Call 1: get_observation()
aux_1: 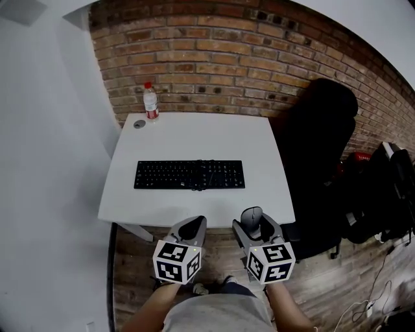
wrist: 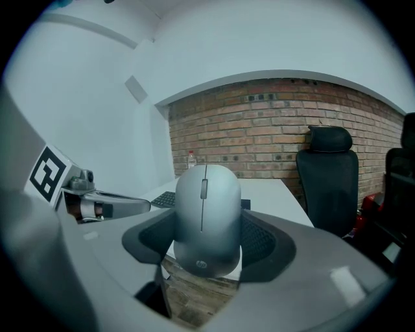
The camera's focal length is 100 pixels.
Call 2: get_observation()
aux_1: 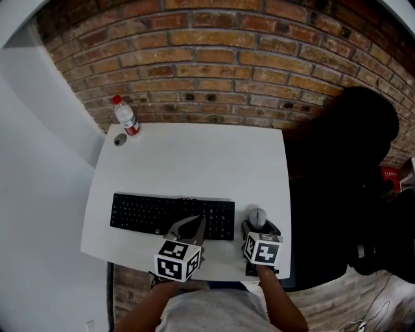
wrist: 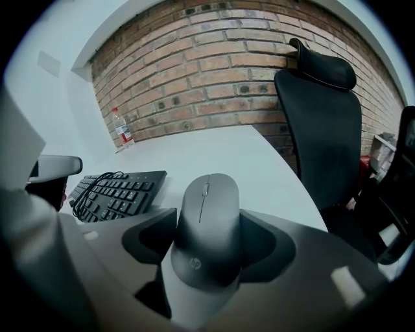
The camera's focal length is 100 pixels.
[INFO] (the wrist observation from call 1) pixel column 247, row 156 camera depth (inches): 25.5
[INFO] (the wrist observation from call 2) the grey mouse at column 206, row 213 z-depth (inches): 2.9
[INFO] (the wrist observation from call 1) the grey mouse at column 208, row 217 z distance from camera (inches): 2.8
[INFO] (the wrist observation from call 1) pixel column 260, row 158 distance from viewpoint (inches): 24.2
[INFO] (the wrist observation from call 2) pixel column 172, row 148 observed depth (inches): 12.1
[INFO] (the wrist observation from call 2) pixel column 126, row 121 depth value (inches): 17.7
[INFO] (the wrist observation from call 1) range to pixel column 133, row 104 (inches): 23.7
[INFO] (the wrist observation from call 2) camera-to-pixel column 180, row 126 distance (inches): 17.4
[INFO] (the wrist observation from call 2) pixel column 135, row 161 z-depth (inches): 11.2
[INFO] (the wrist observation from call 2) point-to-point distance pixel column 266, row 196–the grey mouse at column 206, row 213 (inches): 3.6
